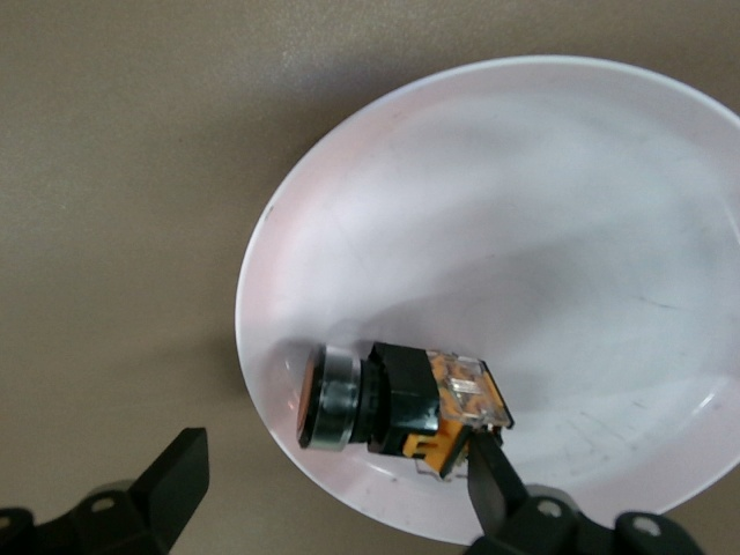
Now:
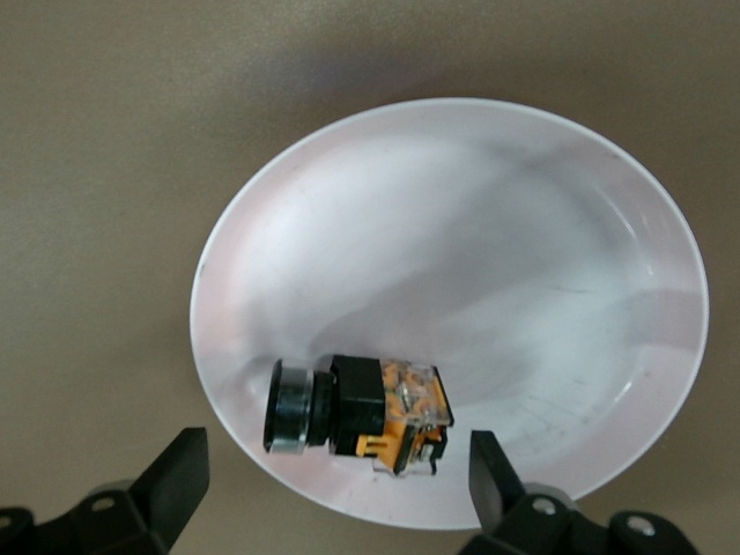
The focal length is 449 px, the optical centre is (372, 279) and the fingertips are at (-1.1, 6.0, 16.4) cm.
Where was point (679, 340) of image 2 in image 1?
out of view
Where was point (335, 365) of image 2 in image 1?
[378, 353]
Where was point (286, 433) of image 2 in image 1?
[328, 427]
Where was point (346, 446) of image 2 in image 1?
[393, 445]
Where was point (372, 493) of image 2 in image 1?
[392, 493]
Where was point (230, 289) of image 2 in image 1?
[288, 242]
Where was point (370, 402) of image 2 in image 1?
[423, 397]
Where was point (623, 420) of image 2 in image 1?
[680, 453]
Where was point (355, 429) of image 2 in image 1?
[407, 427]
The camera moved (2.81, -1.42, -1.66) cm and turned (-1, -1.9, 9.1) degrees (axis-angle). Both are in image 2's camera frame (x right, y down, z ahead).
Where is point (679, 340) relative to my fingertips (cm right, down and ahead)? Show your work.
Same point in image 1: out of view, so can't triangulate
Estimated depth ≈ 16.1 cm
Right of the camera = (x - centre x) * depth / focal length = (679 - 372) * 16.1 / 449 = 11.0 cm
Down from the camera = (y - centre y) * depth / focal length = (340 - 279) * 16.1 / 449 = 2.2 cm
From the fingertips = (right, down, depth) - fingertips = (11.0, 2.2, 16.1) - (-1.1, 6.0, 16.4) = (12.1, -3.8, -0.3) cm
Between the fingers? no
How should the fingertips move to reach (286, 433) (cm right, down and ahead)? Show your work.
Same point in image 1: (328, 427)
Lens distortion: small
With the camera's turn undone = (328, 427) rotated by (1, 1.9, -9.1) degrees = (366, 422)
Disparity in x = 366 - 286 = 80 px
Pixels from centre = 366 - 372 = -6 px
Depth = (focal length * move right - pixels from centre * move ahead) / disparity = (449 * 2.81 - (-6) * (-1.66)) / 80 = (1261.69 - 9.96) / 80 = 1251.73 / 80 = 15.6 cm
Right of the camera = (x - centre x) * depth / focal length = (286 - 372) * 15.6 / 449 = -3.0 cm
Down from the camera = (y - centre y) * depth / focal length = (433 - 279) * 15.6 / 449 = 5.4 cm
From the fingertips = (right, down, depth) - fingertips = (-3.0, 5.4, 15.6) - (-1.1, 6.0, 16.4) = (-1.9, -0.6, -0.8) cm
Between the fingers? yes
